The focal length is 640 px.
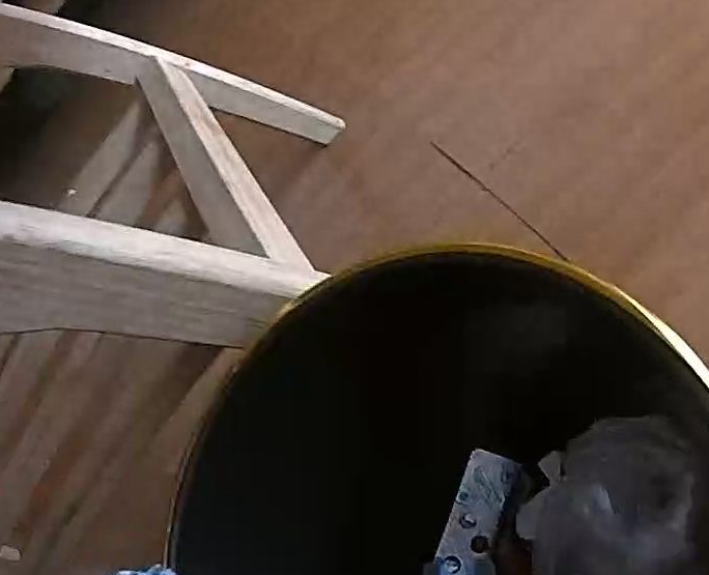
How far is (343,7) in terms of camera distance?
33.20 inches

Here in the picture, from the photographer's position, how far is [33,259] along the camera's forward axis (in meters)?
0.213

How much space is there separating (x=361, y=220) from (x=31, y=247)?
0.476 meters

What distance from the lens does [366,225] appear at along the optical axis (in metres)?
0.659

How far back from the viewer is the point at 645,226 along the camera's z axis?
0.490 meters

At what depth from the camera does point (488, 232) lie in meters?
0.574

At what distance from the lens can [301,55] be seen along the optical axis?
0.852 meters

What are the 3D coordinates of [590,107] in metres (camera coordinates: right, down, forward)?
(0.214, -0.181, 0.563)

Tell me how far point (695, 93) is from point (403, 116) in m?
0.308

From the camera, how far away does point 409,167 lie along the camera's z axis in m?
0.655

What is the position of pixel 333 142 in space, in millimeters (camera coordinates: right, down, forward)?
(-28, -172, 739)

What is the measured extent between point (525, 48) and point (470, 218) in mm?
211

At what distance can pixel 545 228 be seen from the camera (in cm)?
54.3

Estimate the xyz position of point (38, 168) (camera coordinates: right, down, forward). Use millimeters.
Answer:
(-631, -266, 1151)

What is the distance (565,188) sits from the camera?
1.792 ft

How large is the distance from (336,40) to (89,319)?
2.203 ft
